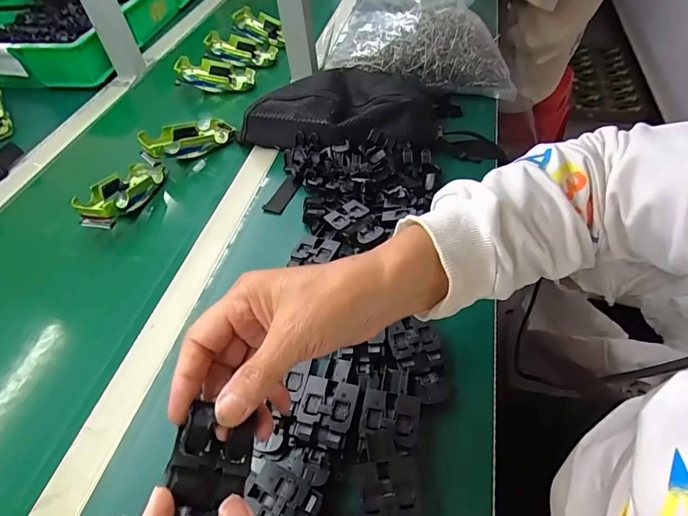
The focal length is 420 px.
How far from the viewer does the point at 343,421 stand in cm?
32.5

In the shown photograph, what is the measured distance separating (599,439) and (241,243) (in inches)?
15.85

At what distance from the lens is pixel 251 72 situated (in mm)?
760

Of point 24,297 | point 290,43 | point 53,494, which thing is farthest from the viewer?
point 24,297

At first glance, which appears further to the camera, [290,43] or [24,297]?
[24,297]

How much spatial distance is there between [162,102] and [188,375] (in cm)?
79.9

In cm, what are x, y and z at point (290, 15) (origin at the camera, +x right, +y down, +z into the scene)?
(-8.1, -37.0, 64.2)

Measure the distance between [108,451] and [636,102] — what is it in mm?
2366

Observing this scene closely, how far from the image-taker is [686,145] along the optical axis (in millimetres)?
252

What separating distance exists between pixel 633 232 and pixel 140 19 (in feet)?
3.375

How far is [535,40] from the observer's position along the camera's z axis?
1007 mm

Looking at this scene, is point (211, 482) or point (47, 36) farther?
point (47, 36)

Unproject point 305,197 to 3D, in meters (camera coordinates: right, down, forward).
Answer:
(-0.048, -0.075, 0.521)

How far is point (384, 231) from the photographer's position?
440mm

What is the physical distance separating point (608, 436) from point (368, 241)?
0.276m

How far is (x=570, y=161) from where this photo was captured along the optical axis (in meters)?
0.301

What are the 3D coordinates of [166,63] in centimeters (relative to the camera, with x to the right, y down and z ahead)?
(-39.6, -43.6, 94.0)

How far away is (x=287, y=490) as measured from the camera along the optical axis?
29.8cm

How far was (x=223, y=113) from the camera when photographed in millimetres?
774

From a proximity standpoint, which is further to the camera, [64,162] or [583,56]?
[583,56]

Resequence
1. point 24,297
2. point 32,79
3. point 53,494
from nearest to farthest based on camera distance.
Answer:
point 53,494, point 32,79, point 24,297

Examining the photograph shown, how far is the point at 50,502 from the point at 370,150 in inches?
18.17

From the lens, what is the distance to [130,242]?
1.819ft
